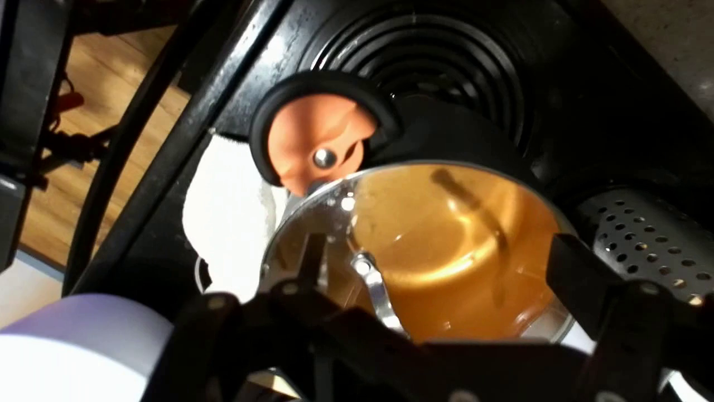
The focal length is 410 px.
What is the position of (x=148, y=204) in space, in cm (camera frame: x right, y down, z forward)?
(-21.9, 0.2, 42.3)

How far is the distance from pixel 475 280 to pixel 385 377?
0.857 ft

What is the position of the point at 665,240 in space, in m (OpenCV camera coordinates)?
(0.228, 0.028, 0.306)

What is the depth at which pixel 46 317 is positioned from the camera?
0.38 meters

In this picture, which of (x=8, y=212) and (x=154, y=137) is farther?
(x=154, y=137)

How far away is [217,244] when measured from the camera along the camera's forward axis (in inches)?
15.09

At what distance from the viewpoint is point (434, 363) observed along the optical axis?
0.255ft

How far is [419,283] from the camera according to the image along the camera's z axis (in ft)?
1.10

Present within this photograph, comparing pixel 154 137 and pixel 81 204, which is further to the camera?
pixel 81 204

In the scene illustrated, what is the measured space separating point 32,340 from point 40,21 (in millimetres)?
283

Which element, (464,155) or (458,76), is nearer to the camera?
(464,155)

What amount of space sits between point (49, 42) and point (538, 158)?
1.553 feet

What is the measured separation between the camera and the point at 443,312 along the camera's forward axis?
326 mm

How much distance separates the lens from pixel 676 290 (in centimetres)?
27.0

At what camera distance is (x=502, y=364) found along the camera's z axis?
0.291 feet

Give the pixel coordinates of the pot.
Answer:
(447,134)

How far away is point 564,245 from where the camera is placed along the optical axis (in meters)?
0.15

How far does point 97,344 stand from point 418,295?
0.28m
